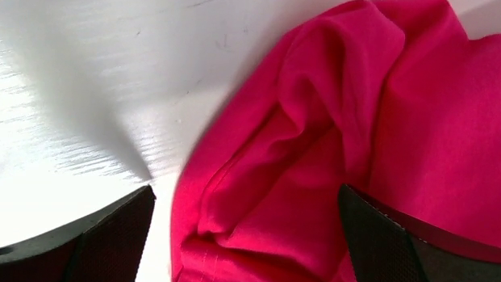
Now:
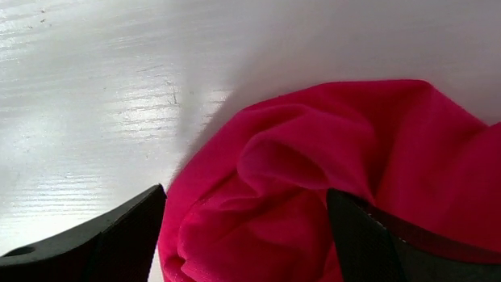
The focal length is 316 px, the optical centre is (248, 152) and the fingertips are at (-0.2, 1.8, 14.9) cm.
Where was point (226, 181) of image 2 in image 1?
[266, 123]
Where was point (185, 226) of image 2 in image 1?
[212, 195]
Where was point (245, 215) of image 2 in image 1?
[285, 161]
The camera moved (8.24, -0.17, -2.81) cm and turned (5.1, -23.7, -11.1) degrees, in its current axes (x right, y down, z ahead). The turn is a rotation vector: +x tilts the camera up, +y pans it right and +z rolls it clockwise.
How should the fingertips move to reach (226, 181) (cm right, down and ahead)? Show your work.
Same point in image 1: (266, 123)
Lens distortion: small
Corrected for the turn = (266, 123) rotated by (-5.1, 23.7, 11.1) degrees = (411, 168)
Disparity in x = 411 - 226 = 185 px
Pixels from centre = 411 - 248 = 163 px
Depth = (focal length * move right - pixels from centre * move ahead) / disparity = (316 * 8.24 - 163 * (-2.81)) / 185 = (2603.84 - (-458.03)) / 185 = 3061.87 / 185 = 16.6 cm
Right of the camera = (x - centre x) * depth / focal length = (226 - 248) * 16.6 / 316 = -1.2 cm
Down from the camera = (y - centre y) * depth / focal length = (181 - 152) * 16.6 / 316 = 1.5 cm
From the fingertips = (right, down, depth) - fingertips = (-1.2, 1.5, 16.6) - (-0.2, 1.8, 14.9) = (-1.0, -0.3, 1.7) cm
Between the fingers? maybe
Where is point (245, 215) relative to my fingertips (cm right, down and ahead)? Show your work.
Same point in image 1: (285, 161)
Lens distortion: small
Corrected for the turn = (285, 161) rotated by (-5.1, 23.7, 11.1) degrees = (427, 215)
Disparity in x = 427 - 245 = 182 px
Pixels from centre = 427 - 248 = 179 px
Depth = (focal length * move right - pixels from centre * move ahead) / disparity = (316 * 8.24 - 179 * (-2.81)) / 182 = (2603.84 - (-502.99)) / 182 = 3106.83 / 182 = 17.1 cm
Right of the camera = (x - centre x) * depth / focal length = (245 - 248) * 17.1 / 316 = -0.2 cm
Down from the camera = (y - centre y) * depth / focal length = (215 - 152) * 17.1 / 316 = 3.4 cm
From the fingertips = (right, down, depth) - fingertips = (-0.2, 3.4, 17.1) - (-0.2, 1.8, 14.9) = (0.0, 1.6, 2.2) cm
Between the fingers? no
